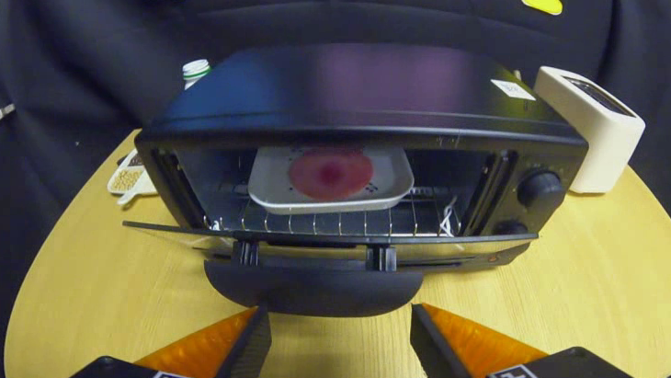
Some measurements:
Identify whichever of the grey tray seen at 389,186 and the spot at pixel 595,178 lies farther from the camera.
the spot at pixel 595,178

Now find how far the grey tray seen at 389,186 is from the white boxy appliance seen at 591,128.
roughly 13.2 in

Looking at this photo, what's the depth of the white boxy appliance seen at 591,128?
roughly 12.0 in

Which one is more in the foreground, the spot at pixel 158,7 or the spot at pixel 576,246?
the spot at pixel 576,246

